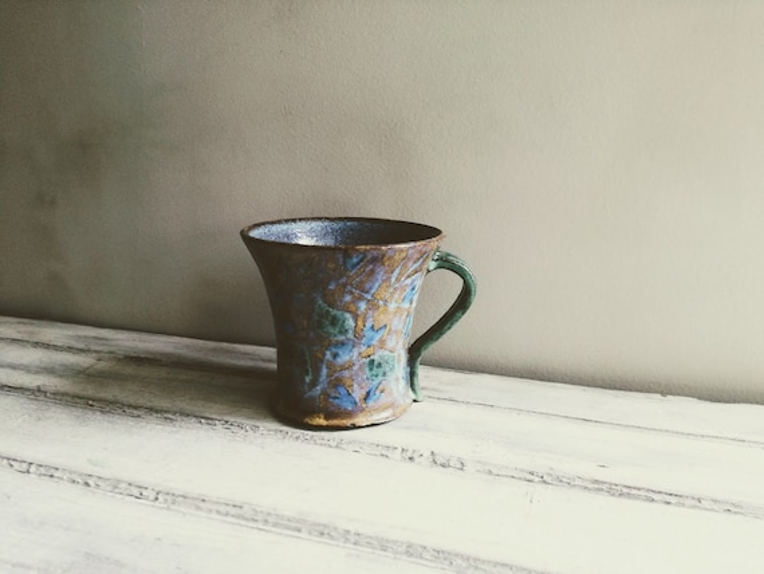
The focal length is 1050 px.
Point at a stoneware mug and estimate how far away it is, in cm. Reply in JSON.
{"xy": [349, 314], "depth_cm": 47.8}
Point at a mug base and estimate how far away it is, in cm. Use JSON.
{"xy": [335, 419], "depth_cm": 48.9}
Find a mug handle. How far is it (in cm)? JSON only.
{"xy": [445, 318], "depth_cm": 50.4}
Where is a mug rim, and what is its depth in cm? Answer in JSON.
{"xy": [345, 246], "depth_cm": 47.3}
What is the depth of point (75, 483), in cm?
44.2
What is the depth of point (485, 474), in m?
0.455
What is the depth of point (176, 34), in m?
0.588
